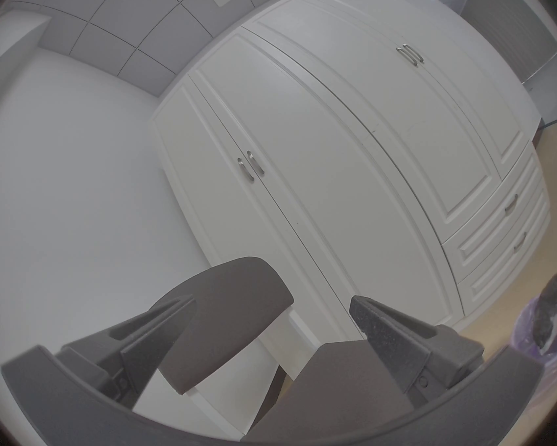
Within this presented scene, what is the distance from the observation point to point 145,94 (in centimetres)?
125.4

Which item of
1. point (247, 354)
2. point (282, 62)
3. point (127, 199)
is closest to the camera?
point (282, 62)

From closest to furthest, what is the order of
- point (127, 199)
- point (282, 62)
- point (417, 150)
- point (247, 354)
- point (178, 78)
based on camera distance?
point (417, 150) < point (282, 62) < point (127, 199) < point (247, 354) < point (178, 78)

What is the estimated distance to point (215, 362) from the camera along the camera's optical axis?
28.3 centimetres

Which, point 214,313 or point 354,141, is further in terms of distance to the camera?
point 354,141

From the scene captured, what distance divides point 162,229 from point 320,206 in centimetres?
79.6

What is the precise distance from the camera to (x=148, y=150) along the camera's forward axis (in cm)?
96.3

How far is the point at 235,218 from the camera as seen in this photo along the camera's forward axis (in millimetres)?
635

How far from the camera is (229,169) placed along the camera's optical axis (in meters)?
0.623

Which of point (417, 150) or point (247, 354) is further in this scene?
point (247, 354)

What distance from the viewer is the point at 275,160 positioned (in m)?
0.570

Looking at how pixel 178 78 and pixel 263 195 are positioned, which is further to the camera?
pixel 178 78

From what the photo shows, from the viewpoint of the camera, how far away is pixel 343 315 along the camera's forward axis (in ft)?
1.819

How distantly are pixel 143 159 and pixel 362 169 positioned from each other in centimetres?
125.5

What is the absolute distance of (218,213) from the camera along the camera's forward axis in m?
0.654

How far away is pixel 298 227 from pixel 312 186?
0.143 metres

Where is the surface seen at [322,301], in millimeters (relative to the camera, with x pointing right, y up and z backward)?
(159, -280, -571)

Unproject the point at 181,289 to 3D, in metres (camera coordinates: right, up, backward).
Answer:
(-0.218, -0.154, -0.339)

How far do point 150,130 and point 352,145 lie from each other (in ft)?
3.450

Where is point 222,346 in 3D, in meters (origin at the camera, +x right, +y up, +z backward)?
(-0.118, -0.268, -0.309)

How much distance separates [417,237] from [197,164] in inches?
34.58

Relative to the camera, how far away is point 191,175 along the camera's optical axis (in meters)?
0.680

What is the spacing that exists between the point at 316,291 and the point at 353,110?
0.636 meters
